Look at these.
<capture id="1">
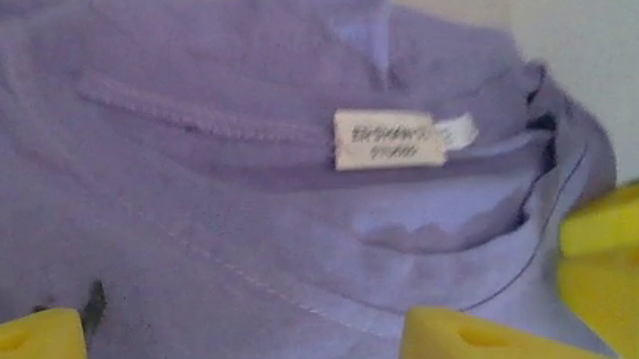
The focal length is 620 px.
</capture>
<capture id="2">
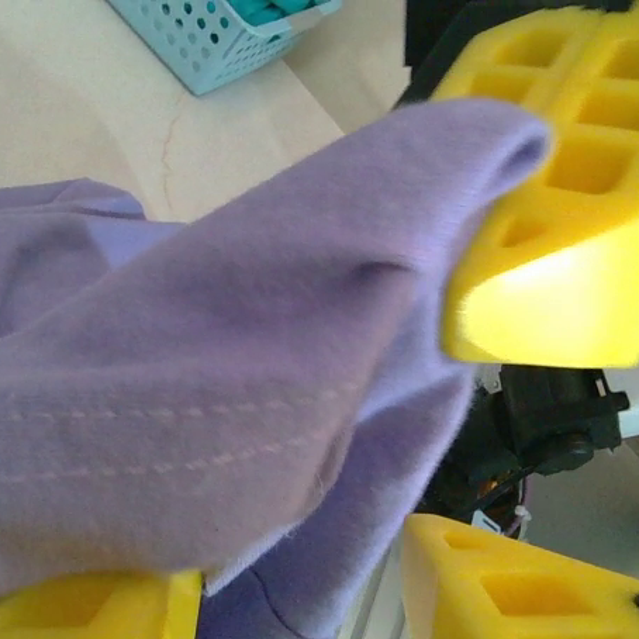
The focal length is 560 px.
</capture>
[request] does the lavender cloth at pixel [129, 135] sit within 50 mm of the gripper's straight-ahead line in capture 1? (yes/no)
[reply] yes
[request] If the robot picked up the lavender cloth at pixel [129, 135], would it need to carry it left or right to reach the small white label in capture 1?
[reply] right
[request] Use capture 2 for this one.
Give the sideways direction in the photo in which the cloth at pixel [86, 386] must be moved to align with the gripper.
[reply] right
